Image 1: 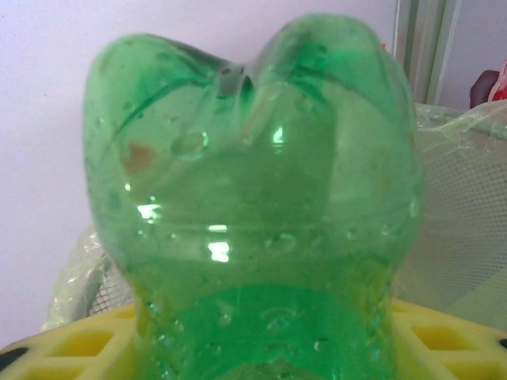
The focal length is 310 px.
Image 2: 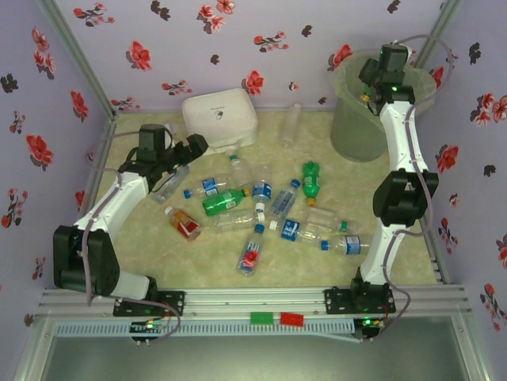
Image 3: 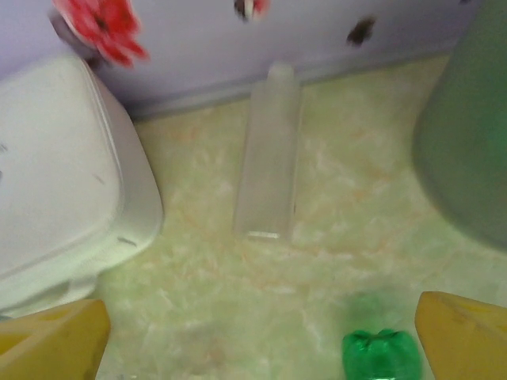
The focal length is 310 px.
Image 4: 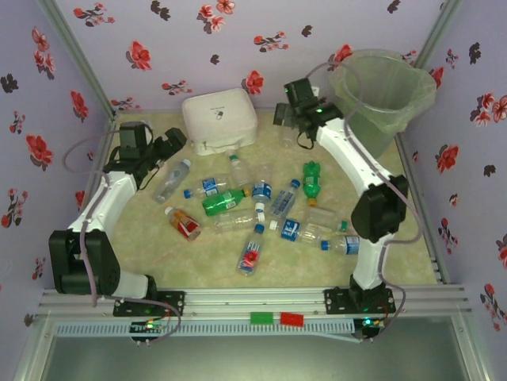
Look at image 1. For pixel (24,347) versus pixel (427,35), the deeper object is pixel (427,35).
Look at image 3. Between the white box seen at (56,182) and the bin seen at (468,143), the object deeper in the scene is the white box.
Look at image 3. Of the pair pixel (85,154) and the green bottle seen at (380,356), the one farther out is pixel (85,154).
